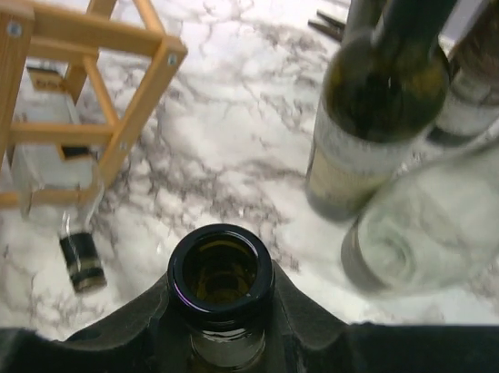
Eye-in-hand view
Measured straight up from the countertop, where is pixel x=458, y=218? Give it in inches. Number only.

7.8

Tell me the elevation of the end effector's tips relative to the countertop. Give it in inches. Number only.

9.0

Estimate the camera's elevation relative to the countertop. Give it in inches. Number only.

14.8

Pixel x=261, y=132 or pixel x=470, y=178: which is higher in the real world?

pixel x=470, y=178

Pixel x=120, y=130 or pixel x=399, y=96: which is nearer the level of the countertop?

pixel x=120, y=130

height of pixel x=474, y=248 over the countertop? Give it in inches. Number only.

7.1

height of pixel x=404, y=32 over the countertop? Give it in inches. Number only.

9.2

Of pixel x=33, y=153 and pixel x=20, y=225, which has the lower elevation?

pixel x=20, y=225

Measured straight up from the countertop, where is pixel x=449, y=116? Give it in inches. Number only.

2.2

